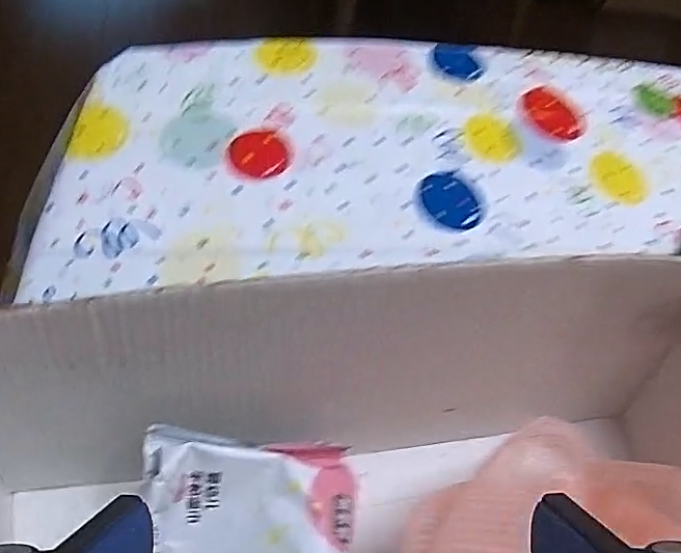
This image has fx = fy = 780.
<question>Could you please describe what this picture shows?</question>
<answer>An open cardboard box holds a white and pink printed packet and a soft-looking peach-coloured item, with a white surface patterned with colourful balloons behind it and dark gripper tips at the bottom edge.</answer>
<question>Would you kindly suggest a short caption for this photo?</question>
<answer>Packet and peach item in a box</answer>
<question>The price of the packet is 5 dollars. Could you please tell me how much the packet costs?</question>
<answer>5 dollars</answer>
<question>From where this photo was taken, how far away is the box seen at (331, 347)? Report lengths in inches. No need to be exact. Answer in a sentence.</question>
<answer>The z-distance from the camera to the box seen at (331, 347) is 10 inches.</answer>
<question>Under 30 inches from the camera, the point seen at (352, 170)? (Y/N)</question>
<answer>Y</answer>
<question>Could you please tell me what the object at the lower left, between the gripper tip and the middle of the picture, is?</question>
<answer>It is a white and pink plastic packet with printed text, which looks like a pack of wipes.</answer>
